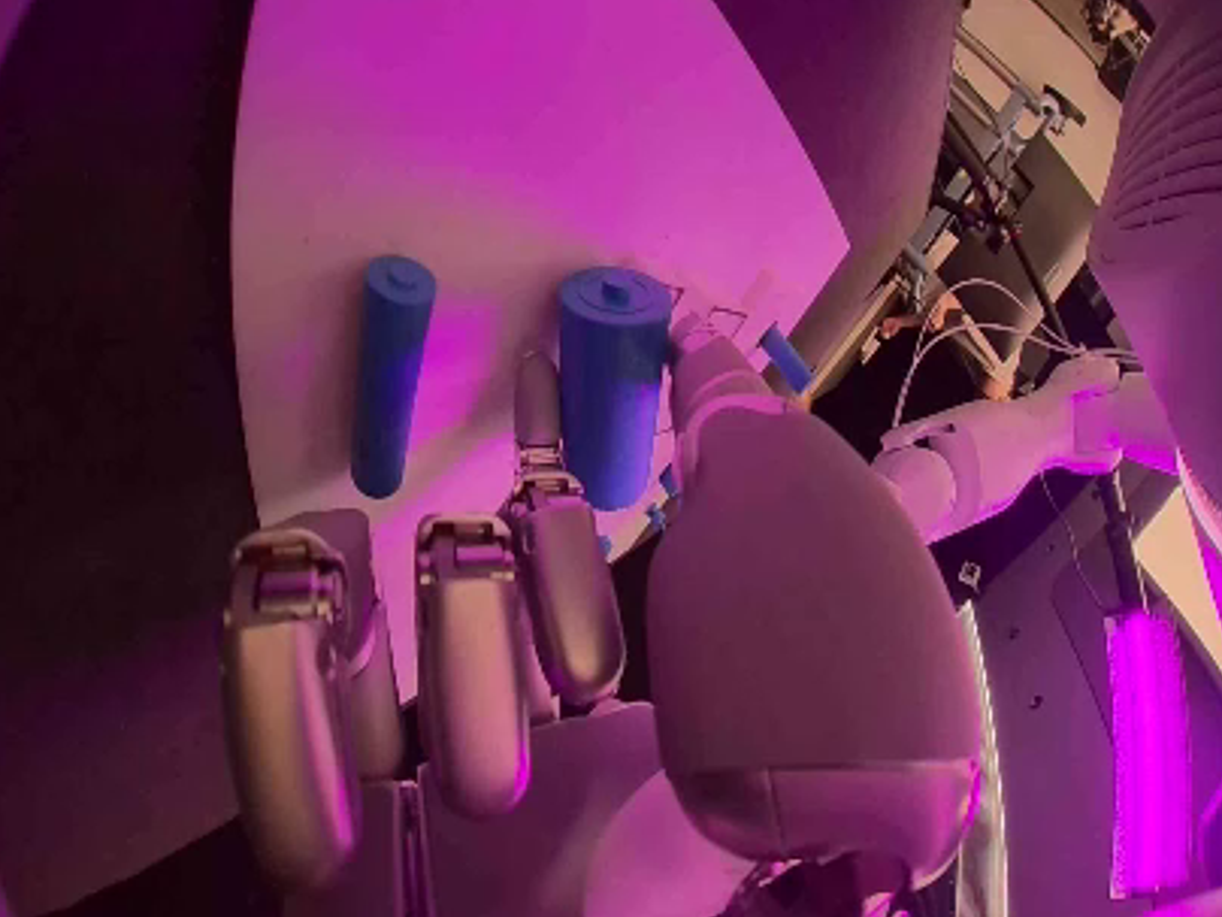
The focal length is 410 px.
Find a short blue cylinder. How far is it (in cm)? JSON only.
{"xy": [394, 292], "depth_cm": 6.5}
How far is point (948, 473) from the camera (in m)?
0.354
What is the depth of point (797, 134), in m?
0.144
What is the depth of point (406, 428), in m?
0.086
